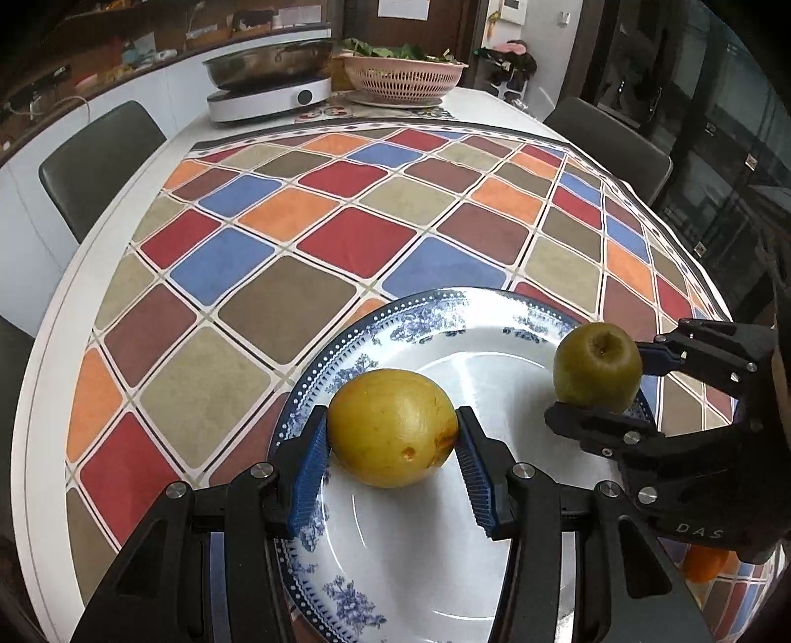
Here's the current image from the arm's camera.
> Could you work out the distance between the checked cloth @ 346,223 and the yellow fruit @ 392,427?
184 mm
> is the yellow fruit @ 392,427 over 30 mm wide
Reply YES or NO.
YES
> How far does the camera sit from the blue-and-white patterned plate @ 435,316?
168 mm
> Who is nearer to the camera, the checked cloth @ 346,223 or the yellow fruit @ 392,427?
The yellow fruit
